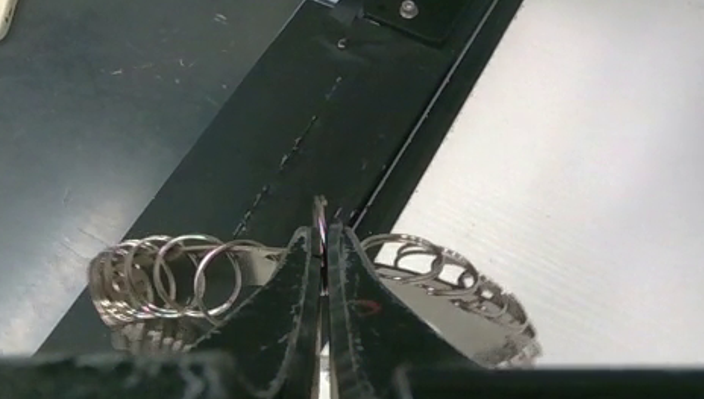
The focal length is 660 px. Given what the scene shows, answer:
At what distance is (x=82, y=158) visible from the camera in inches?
18.55

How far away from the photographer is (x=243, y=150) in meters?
0.46

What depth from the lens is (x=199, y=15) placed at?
0.51m

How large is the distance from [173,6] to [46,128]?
0.14 m

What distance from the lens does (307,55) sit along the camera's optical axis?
0.48m

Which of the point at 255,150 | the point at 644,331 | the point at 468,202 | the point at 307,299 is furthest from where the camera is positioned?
the point at 255,150

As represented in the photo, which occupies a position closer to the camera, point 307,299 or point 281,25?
point 307,299

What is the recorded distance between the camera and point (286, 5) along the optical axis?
0.51 meters

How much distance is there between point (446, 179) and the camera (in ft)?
1.43

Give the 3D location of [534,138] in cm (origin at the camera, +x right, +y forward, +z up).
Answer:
(12.2, 44.0, 4.1)

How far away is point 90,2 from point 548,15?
36.8 cm

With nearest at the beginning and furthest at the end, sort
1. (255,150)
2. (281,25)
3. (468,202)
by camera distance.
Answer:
1. (468,202)
2. (255,150)
3. (281,25)

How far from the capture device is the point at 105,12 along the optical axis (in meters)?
0.52

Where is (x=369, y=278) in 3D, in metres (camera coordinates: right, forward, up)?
(0.003, 0.111, -0.013)

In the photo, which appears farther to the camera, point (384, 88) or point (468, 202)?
point (384, 88)

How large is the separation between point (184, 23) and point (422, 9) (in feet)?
0.62

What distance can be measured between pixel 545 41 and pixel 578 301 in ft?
0.62

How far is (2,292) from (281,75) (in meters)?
0.24

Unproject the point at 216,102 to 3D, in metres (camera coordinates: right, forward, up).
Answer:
(-0.101, 0.478, 0.072)

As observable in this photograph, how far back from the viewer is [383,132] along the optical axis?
1.488ft

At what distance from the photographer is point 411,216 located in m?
0.43

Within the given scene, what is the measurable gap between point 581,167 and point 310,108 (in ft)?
0.62
